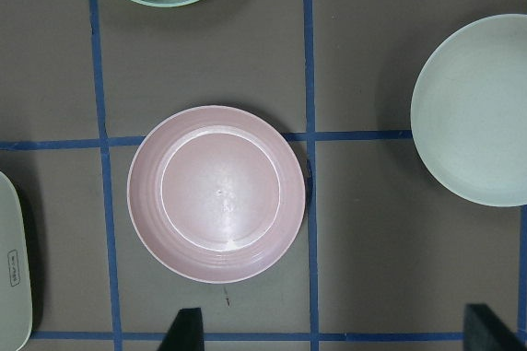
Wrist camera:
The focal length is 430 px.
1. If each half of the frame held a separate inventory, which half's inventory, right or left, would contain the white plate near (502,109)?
Right
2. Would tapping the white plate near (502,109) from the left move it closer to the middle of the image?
No
